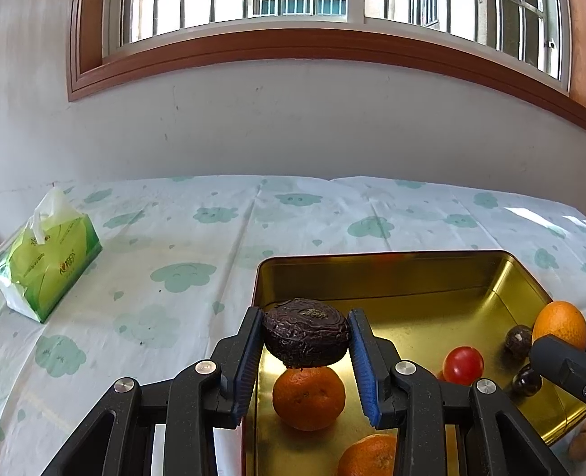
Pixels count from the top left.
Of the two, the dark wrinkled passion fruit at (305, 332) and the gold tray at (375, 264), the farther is the gold tray.
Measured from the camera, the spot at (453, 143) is 52 cm away.
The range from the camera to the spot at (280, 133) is 56 cm.
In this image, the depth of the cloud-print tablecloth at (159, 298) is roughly 23 cm.
